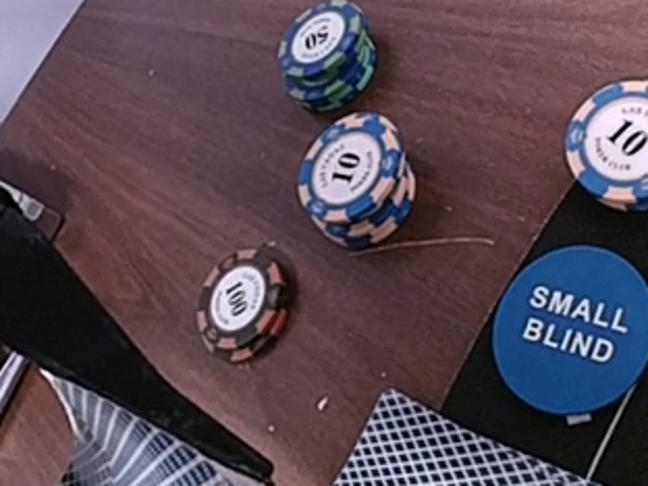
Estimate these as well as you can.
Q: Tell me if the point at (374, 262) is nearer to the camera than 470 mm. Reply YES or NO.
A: YES
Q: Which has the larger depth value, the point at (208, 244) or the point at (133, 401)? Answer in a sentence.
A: My answer is the point at (208, 244).
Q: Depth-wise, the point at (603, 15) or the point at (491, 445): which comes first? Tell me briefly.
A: Should be the point at (491, 445).
